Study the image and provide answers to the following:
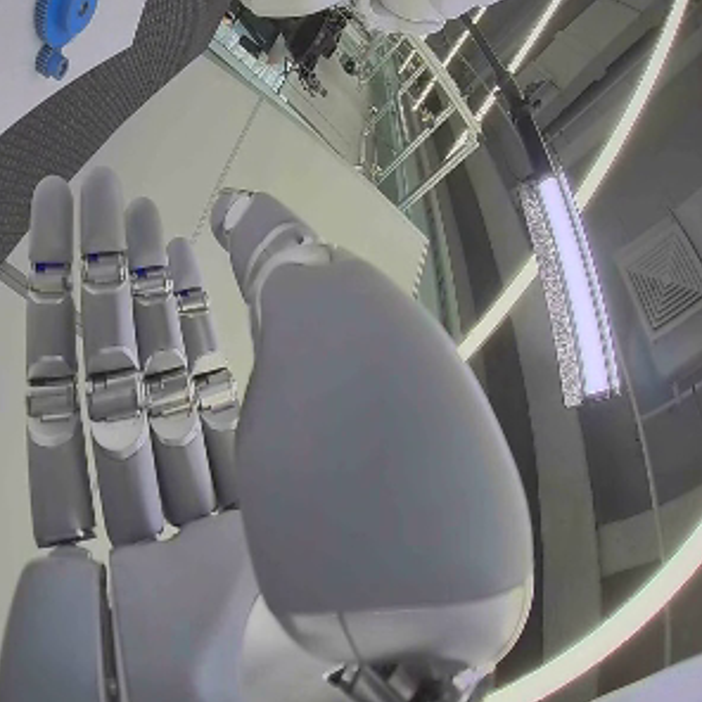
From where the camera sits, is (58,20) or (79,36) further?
(79,36)

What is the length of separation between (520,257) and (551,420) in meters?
0.973

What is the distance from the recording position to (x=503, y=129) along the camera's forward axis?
2.612 m

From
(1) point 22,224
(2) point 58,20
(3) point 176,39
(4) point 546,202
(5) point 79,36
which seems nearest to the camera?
(2) point 58,20

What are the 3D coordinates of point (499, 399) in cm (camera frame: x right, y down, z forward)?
(108.8, 29.0, 227.0)

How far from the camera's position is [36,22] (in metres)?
0.087

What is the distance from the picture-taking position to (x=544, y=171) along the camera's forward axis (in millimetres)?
600

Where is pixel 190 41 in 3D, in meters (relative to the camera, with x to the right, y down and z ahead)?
(-0.268, -0.457, 0.423)

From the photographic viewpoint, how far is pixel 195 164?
1073 millimetres

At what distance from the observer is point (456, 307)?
8.753 feet

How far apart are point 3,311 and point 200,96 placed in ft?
3.064

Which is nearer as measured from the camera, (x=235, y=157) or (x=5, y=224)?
(x=5, y=224)

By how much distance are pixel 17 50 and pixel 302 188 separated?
1282 millimetres

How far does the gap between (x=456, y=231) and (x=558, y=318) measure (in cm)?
253.3

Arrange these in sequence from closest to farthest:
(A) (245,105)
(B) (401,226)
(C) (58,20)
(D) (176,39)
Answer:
(C) (58,20), (D) (176,39), (A) (245,105), (B) (401,226)

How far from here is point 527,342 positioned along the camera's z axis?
2216mm

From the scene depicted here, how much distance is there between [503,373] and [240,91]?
2.216 metres

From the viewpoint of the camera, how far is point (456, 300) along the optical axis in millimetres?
2700

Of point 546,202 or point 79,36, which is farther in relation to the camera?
point 546,202

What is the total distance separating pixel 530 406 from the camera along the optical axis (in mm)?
2128

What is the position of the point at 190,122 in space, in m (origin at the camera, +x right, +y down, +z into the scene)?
(-0.585, -0.708, 0.992)

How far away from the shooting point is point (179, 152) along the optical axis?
39.54 inches

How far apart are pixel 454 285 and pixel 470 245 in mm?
331
